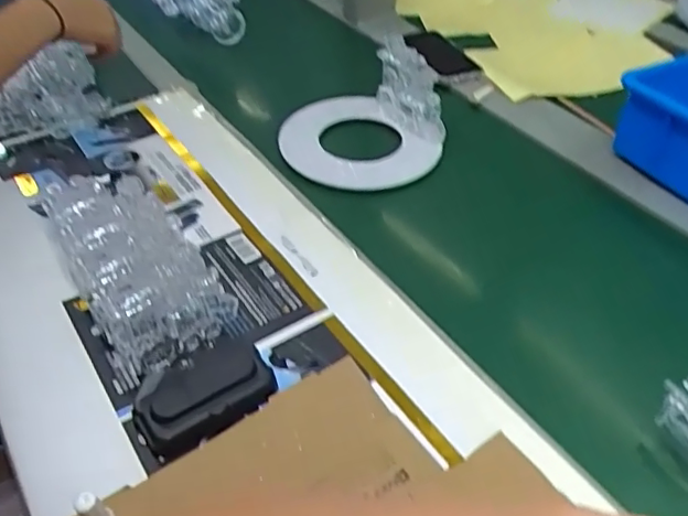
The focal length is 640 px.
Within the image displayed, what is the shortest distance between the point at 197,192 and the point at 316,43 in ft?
1.66

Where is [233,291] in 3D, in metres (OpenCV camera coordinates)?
(-0.101, 0.031, 0.578)

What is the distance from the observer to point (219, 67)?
108.4 cm

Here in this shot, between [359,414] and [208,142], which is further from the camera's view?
[208,142]

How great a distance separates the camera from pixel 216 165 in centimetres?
76.6

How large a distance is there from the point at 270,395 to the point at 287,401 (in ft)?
0.05

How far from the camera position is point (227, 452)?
469 millimetres

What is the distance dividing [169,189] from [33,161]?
0.16 m

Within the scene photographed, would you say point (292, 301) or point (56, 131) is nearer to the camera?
point (292, 301)

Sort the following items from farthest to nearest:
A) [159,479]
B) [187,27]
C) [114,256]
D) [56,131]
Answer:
[187,27], [56,131], [114,256], [159,479]

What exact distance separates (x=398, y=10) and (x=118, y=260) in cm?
77.4

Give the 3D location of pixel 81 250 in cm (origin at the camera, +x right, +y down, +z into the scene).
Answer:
(-21.1, -0.6, 51.1)

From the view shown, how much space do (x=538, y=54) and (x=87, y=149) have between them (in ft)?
2.32

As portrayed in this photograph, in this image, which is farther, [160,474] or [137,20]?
[137,20]

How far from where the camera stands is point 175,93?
0.85 m

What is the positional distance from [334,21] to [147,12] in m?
0.31

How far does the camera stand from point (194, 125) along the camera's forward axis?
80.8 centimetres

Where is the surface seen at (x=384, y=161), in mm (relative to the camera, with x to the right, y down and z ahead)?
(48, -115, 761)

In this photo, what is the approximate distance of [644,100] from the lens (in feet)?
2.22

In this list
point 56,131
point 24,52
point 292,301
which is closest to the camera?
point 292,301

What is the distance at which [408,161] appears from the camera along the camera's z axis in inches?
30.54

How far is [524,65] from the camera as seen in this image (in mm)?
1028

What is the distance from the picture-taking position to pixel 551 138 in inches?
31.63
